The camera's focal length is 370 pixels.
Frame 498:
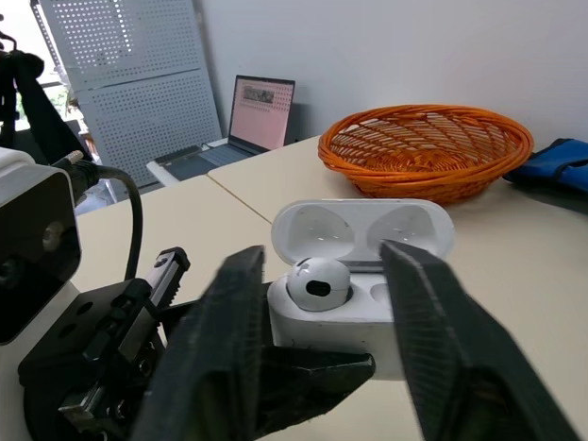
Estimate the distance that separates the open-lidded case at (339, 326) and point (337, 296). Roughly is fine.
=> Estimated: 8 mm.
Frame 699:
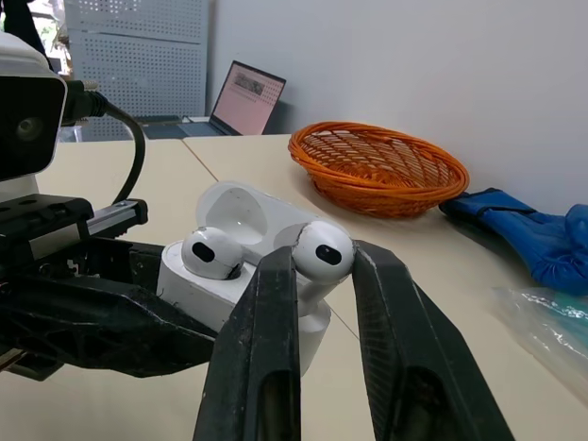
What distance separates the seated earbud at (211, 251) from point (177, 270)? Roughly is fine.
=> Around 12 mm, point to point.
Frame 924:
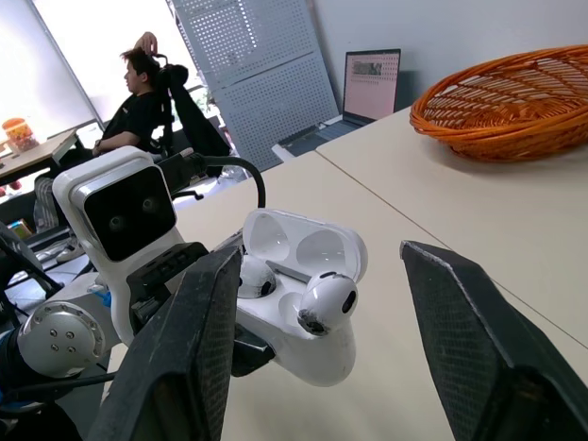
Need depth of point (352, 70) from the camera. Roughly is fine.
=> I'd estimate 1169 mm.
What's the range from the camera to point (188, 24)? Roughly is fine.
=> Looks like 1319 mm.
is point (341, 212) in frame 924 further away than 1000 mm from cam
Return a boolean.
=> False
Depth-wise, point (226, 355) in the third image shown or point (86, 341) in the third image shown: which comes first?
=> Point (226, 355) in the third image shown, it seems.
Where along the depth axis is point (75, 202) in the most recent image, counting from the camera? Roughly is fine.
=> Looks like 177 mm.
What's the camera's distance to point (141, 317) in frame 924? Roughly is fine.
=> Point (141, 317) in frame 924 sits about 188 mm away.
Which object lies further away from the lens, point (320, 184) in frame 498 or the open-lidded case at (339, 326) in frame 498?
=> Point (320, 184) in frame 498, by depth.
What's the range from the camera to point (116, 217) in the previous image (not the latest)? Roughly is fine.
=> Somewhere near 171 mm.
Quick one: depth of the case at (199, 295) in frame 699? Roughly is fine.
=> The depth is 112 mm.
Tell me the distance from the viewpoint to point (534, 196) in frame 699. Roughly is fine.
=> Roughly 573 mm.
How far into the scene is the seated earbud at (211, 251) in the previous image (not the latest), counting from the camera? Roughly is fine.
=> Close to 116 mm.
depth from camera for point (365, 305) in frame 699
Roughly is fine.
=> The camera is 80 mm from point (365, 305) in frame 699.
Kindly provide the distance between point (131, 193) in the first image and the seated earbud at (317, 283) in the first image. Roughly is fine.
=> I'd say 139 mm.
